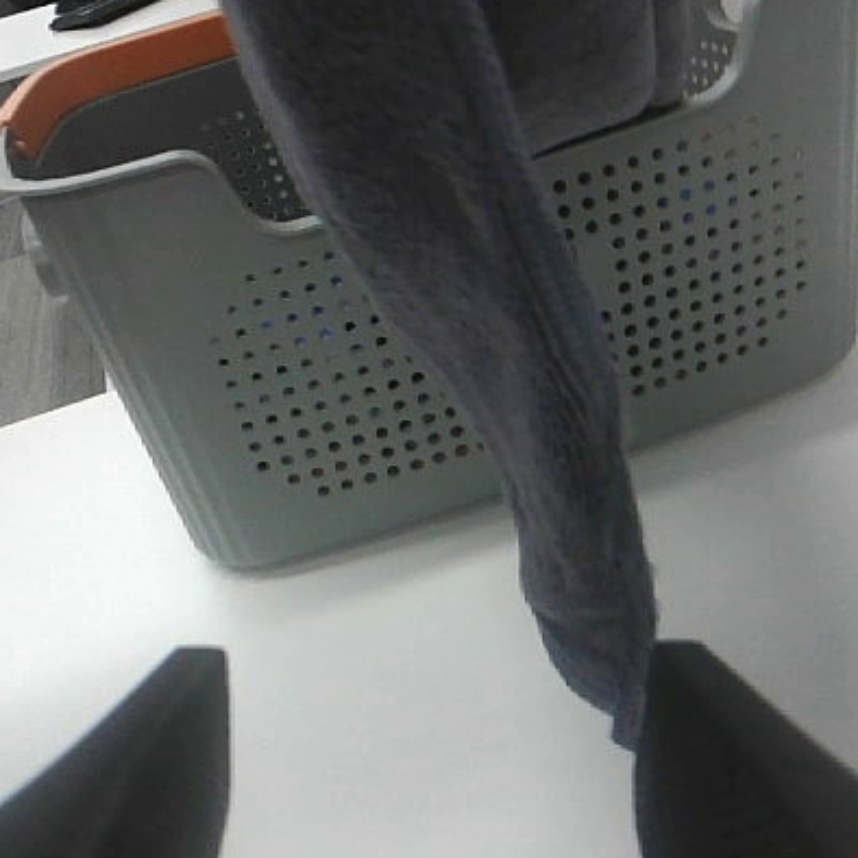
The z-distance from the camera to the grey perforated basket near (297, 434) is 43.1 cm.
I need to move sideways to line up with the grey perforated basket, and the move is 4.7 cm to the left.
